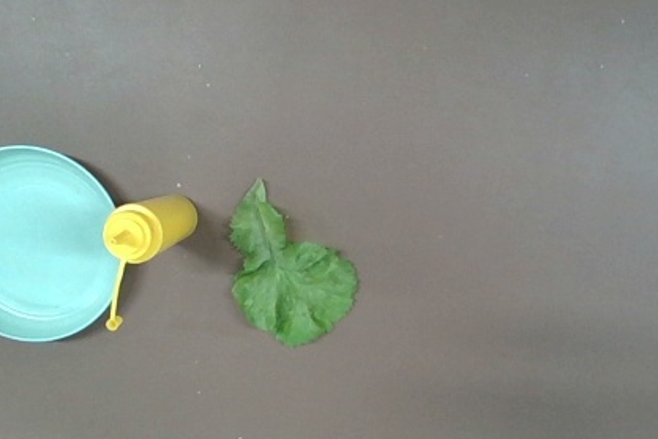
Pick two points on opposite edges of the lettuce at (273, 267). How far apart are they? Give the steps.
Actual span: about 14.3 cm
Opposite edges: (231, 228), (334, 324)
Apparent span = sqrt((334 - 231)^2 + (324 - 228)^2) = 141 px
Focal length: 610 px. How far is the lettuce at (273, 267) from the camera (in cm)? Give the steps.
Depth = focal length * actual span / apparent span = 610 * 14.3 / 141 = 61.9 cm
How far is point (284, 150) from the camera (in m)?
0.611
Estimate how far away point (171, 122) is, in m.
0.610
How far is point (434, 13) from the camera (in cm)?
58.7
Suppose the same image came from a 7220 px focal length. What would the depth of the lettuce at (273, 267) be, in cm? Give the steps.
Depth = focal length * actual span / apparent span = 7220 * 14.3 / 141 = 732.2 cm
